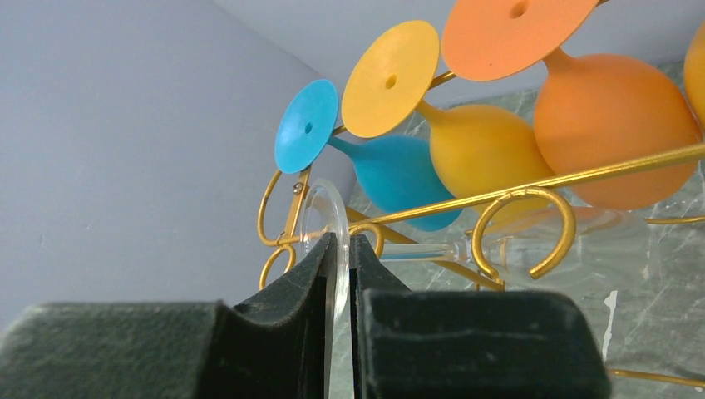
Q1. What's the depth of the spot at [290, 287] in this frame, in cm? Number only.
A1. 8.8

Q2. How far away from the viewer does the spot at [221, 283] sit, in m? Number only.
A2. 0.638

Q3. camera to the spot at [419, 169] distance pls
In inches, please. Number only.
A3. 11.9

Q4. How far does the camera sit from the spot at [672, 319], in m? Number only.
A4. 0.332

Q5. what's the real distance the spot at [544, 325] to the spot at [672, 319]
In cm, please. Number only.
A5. 41.8

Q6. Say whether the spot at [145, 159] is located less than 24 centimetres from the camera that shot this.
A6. no

